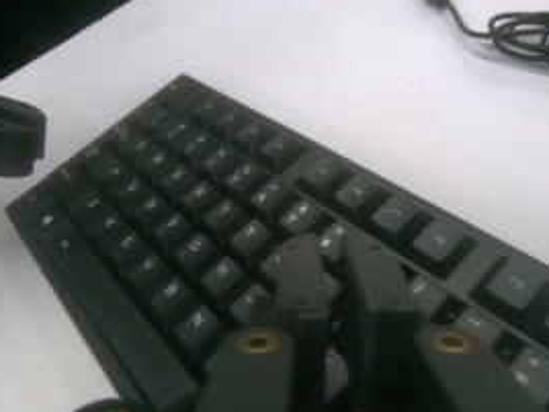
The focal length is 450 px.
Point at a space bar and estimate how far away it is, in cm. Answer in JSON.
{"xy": [158, 378], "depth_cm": 15.2}
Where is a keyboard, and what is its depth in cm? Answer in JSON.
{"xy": [154, 224], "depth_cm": 19.9}
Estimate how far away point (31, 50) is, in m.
0.431
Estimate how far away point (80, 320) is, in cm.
18.2
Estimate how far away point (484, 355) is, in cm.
6.7
